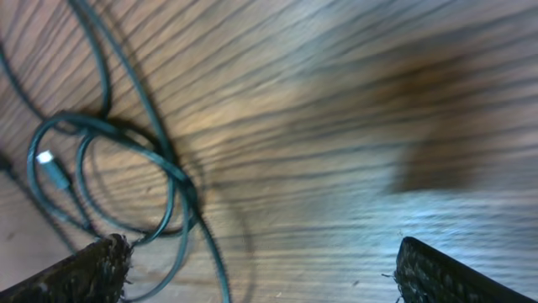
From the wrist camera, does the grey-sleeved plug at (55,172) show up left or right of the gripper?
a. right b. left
b. left
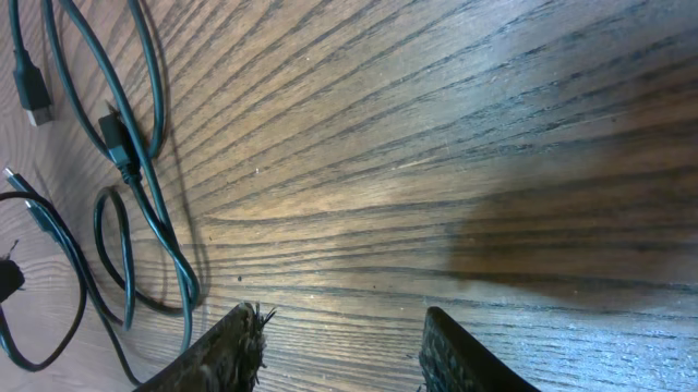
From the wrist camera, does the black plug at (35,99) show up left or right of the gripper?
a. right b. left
b. left
